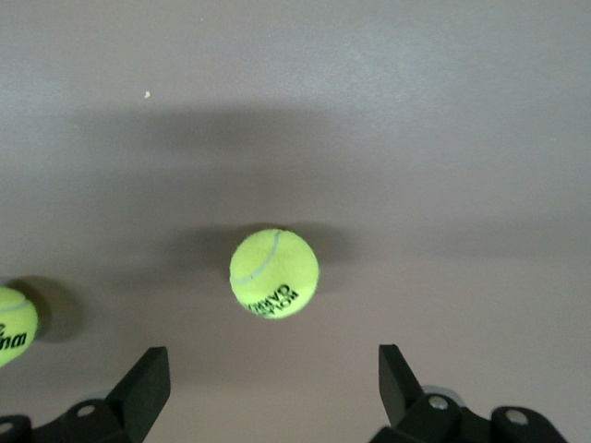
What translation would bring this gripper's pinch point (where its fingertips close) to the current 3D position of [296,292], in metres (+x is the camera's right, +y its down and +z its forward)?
(0.010, -0.010, 0.092)

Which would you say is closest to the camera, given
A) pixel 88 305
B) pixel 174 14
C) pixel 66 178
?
pixel 174 14

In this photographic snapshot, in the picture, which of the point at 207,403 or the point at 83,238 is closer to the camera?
the point at 83,238

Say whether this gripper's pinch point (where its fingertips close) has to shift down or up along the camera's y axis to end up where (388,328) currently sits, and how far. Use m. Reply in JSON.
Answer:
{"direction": "down", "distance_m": 0.037}

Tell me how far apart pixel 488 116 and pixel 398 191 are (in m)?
0.087

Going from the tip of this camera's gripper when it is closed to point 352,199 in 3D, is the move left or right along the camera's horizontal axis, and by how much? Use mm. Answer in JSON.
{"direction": "right", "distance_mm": 55}

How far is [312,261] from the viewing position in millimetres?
267

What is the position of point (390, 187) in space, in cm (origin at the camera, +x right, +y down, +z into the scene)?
(7.5, -2.8, 28.9)

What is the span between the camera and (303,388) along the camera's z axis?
0.351 metres

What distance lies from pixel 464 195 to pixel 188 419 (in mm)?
343

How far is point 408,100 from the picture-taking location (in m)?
0.268

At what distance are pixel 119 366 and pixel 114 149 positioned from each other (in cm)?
21.0

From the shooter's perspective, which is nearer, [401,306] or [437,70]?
[437,70]

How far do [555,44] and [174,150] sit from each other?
293mm

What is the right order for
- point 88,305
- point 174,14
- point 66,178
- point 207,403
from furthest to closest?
point 207,403 → point 88,305 → point 66,178 → point 174,14

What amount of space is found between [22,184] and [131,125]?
0.350 ft

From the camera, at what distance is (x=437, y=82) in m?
0.264

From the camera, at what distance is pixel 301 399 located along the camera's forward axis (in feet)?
1.166

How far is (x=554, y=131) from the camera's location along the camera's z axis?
273mm

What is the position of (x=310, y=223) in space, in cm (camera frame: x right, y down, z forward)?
(1.1, 0.1, 29.9)

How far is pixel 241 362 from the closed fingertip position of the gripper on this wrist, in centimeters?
19.8

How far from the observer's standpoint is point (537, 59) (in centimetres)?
25.8

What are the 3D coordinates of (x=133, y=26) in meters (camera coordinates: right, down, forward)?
(-0.118, -0.141, 0.254)

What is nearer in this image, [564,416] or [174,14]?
[174,14]

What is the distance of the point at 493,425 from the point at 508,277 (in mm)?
252

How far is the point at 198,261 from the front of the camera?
311 millimetres

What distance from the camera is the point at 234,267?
0.874ft
